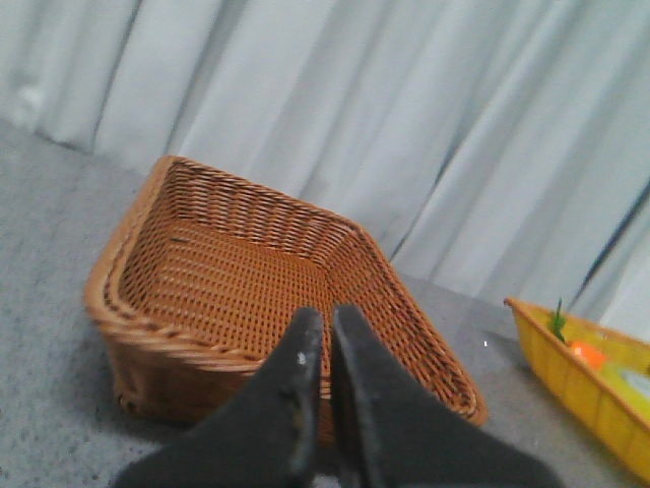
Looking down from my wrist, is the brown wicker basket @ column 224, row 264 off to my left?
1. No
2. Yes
2.
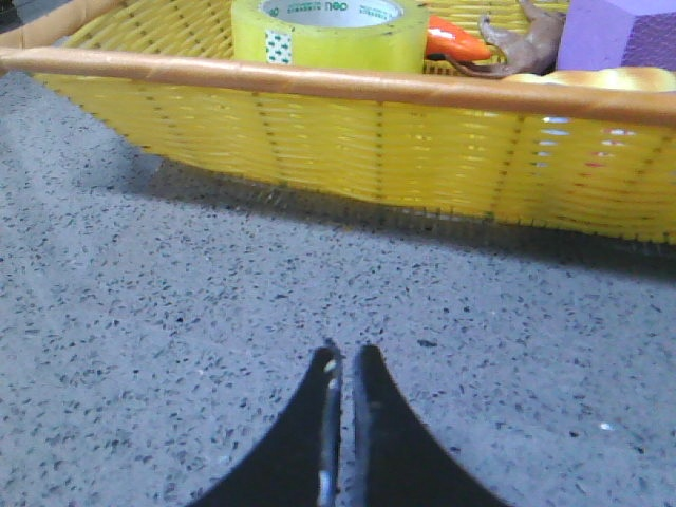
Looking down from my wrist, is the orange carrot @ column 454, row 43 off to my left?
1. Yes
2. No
2.
